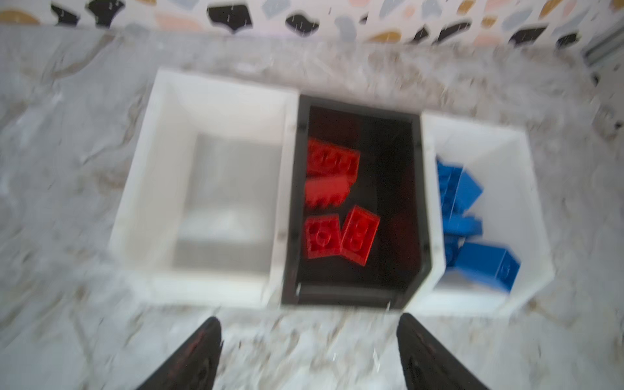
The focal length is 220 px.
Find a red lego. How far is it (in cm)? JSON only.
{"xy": [360, 225], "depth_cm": 23.8}
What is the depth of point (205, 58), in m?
0.28
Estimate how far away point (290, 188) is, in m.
0.18
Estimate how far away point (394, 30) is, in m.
0.35
